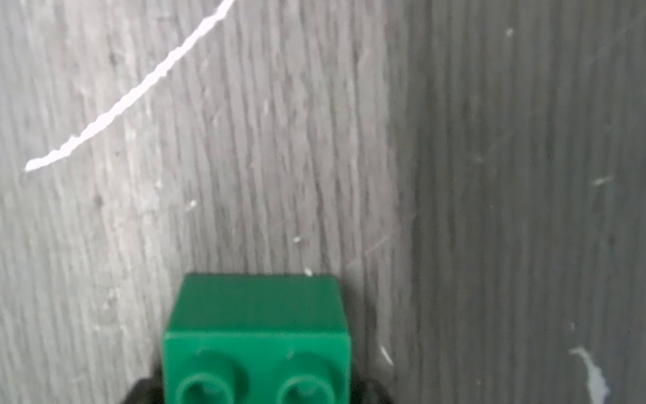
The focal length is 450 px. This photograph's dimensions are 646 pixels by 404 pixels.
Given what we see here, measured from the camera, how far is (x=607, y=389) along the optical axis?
0.353ft

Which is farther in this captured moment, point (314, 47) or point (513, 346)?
point (513, 346)

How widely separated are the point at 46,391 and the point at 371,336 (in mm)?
72

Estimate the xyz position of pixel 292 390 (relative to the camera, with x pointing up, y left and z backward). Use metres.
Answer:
(-0.029, 0.006, -0.079)

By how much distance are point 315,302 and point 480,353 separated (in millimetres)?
40

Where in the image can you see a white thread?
(189, 40)

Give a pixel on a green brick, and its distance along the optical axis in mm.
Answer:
(257,331), 77 mm

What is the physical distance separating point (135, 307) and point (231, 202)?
1.19 inches

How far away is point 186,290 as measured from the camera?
0.085 meters

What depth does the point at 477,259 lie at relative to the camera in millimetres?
96

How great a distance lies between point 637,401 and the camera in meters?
0.109

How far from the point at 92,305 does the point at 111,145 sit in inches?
1.30

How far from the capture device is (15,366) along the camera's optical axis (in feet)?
0.312

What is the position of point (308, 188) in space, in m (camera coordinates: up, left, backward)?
(0.003, 0.004, -0.088)

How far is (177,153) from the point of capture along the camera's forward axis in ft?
0.273

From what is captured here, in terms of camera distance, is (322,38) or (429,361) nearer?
(322,38)

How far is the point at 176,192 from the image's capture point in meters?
0.086

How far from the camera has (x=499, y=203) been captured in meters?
0.092
